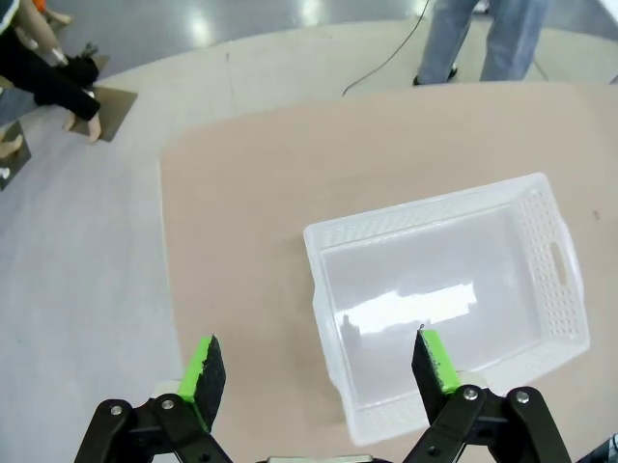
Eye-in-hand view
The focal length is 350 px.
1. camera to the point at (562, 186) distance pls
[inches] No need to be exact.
16 inches.
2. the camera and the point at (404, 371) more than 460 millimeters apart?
No.
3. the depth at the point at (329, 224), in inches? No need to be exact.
13 inches.
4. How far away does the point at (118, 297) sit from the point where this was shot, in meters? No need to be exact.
1.25 meters.
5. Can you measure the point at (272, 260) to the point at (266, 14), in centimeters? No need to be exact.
162 centimeters.
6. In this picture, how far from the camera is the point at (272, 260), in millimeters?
391 millimeters.
